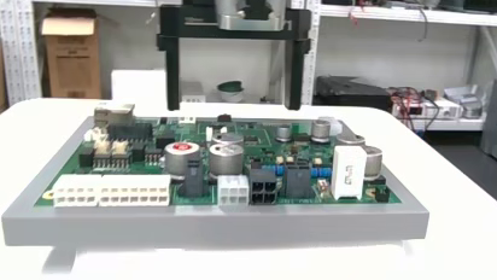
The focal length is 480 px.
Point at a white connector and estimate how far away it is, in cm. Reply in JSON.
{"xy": [228, 191], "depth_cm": 22.6}
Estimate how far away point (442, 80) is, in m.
3.178
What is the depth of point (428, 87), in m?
3.191
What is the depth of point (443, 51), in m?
3.109
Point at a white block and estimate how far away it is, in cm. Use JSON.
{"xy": [349, 169], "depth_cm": 24.2}
